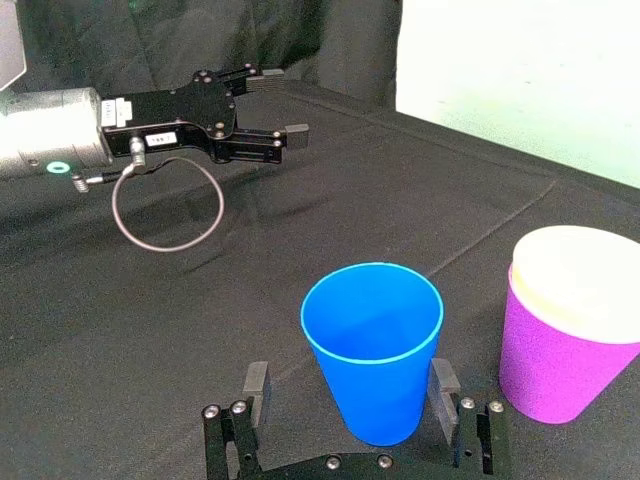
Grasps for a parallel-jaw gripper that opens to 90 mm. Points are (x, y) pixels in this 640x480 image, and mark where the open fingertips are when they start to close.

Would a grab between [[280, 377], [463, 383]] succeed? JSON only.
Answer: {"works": true}

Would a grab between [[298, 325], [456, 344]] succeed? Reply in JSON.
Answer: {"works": true}

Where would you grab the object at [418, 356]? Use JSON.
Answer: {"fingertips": [[287, 346], [459, 348]]}

